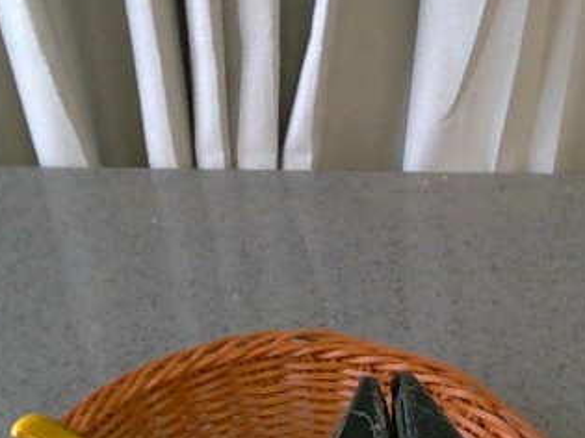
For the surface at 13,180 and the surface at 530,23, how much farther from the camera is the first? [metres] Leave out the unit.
0.105
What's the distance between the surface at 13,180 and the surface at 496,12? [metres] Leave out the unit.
0.400
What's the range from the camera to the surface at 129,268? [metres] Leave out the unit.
0.507
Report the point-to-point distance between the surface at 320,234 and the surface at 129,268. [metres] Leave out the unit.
0.135
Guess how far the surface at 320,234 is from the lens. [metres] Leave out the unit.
0.534
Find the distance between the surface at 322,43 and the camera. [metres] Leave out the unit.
0.531
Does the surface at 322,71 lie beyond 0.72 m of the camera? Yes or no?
No.
